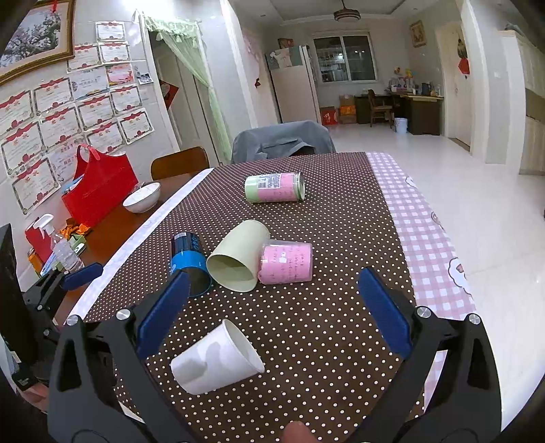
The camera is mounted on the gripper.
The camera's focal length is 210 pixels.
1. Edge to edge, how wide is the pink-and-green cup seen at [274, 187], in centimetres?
6.7 cm
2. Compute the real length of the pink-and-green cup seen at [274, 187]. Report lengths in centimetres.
14.0 cm
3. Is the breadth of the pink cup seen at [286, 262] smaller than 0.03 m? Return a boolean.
false
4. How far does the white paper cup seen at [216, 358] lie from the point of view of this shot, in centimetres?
15.1 cm
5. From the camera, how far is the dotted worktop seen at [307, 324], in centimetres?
23.8 cm
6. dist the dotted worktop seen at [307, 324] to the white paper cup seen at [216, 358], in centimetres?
12.8 cm
